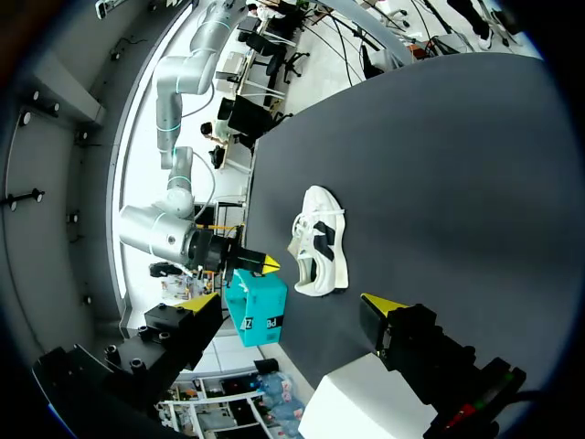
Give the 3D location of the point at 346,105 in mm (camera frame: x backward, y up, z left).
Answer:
(-468, 345, -163)

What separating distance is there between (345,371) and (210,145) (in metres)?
3.513

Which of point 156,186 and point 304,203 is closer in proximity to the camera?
point 304,203

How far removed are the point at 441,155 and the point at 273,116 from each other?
3.290m

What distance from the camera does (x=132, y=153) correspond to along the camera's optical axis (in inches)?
92.84

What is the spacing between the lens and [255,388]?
1.939 meters

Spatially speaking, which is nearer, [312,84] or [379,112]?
[379,112]

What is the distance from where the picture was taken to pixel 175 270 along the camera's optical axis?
7.858ft

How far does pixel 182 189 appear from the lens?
0.432 metres

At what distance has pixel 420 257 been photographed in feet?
0.948

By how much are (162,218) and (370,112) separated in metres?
0.539

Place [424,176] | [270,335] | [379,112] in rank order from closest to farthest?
[424,176] → [379,112] → [270,335]

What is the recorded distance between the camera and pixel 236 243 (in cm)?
39.3

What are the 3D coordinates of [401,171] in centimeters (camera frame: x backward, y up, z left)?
(-33.3, 10.7, -22.4)

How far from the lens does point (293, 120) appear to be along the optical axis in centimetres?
74.8

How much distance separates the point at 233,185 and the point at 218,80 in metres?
2.087

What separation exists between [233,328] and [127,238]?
12.213 feet

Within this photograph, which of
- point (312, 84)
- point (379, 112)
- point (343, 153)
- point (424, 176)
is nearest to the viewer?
point (424, 176)

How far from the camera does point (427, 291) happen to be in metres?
0.267

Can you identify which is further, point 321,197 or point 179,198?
point 321,197

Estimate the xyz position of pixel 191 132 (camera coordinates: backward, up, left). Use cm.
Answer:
(-277.8, 161.2, 173.2)

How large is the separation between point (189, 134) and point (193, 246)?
330.2cm

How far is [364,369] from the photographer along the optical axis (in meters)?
0.289
